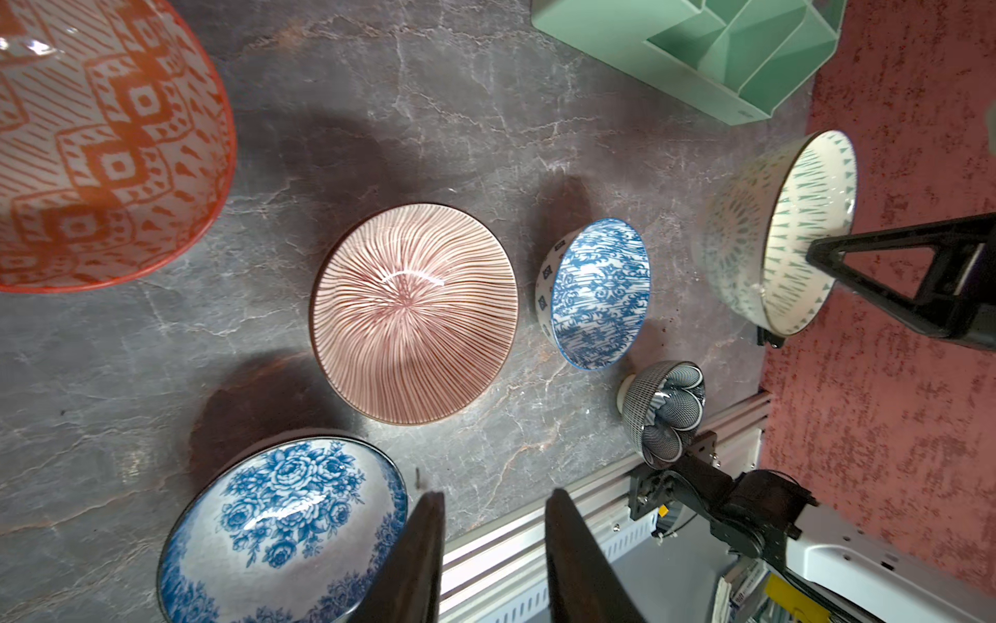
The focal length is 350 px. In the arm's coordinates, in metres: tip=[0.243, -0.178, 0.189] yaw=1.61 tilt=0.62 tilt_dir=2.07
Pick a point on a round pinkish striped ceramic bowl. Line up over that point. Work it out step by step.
Round pinkish striped ceramic bowl: at (414, 312)
Going straight down, the gripper lands at: (369, 357)
Offset right in the image ≈ 0.033 m
Offset up in the image ≈ 0.019 m
Image right, in the arm's axes = (cos(yaw), sin(yaw)) = (cos(1.61), sin(1.61)) = (-0.039, 0.999)
Image up, in the arm's axes = (-sin(yaw), cos(yaw)) = (-0.999, -0.039)
Move = offset right × image right + offset up × image up = 0.033 × (-0.039, 0.999) + 0.019 × (-0.999, -0.039) = (-0.020, 0.032) m
New position = tip + move = (0.243, -0.178) + (-0.020, 0.032) = (0.223, -0.146) m
Length of the move = √((-0.020)² + 0.032²) = 0.038 m
Lined up before the move (within 0.02 m)? 0.038 ≥ 0.02, so no
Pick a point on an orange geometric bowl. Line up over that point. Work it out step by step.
Orange geometric bowl: at (108, 139)
Going straight down, the gripper lands at: (369, 357)
Offset right in the image ≈ -0.101 m
Offset up in the image ≈ 0.108 m
Image right, in the arm's axes = (cos(yaw), sin(yaw)) = (cos(1.61), sin(1.61)) = (-0.039, 0.999)
Image up, in the arm's axes = (-sin(yaw), cos(yaw)) = (-0.999, -0.039)
Move = offset right × image right + offset up × image up = -0.101 × (-0.039, 0.999) + 0.108 × (-0.999, -0.039) = (-0.104, -0.105) m
New position = tip + move = (0.243, -0.178) + (-0.104, -0.105) = (0.139, -0.283) m
Length of the move = √((-0.104)² + (-0.105)²) = 0.148 m
Lined up before the move (within 0.02 m)? 0.148 ≥ 0.02, so no
